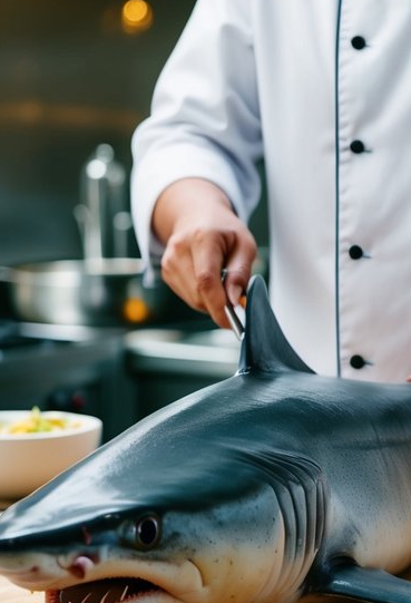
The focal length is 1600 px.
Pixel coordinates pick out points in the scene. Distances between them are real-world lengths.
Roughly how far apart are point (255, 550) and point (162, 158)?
37.5 inches

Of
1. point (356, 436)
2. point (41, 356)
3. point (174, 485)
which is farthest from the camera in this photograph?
point (41, 356)

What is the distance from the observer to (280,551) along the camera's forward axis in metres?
1.34

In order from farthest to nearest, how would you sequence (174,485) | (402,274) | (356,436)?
1. (402,274)
2. (356,436)
3. (174,485)

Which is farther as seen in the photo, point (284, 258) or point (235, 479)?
point (284, 258)

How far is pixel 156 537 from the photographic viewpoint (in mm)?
1241

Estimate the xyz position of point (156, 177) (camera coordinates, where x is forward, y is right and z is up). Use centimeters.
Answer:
(214, -7, 17)

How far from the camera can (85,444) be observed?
1941 millimetres

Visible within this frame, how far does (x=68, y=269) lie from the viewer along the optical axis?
372 centimetres

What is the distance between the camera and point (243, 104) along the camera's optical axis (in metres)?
2.31

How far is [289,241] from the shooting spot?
2259 millimetres

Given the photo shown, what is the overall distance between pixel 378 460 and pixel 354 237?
0.66m

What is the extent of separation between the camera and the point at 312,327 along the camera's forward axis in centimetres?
224

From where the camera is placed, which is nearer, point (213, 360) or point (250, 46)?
point (250, 46)

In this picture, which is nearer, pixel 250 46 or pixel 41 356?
pixel 250 46

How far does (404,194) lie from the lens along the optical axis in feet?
6.99

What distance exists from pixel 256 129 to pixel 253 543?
3.65 ft

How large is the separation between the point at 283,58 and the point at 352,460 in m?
0.89

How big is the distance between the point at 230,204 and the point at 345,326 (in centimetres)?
24

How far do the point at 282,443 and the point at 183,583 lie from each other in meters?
0.22

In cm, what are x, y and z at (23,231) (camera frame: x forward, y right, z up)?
(374, -42, 16)

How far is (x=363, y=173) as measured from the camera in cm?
215

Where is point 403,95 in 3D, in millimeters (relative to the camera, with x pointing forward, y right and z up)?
(2142, 268, 279)
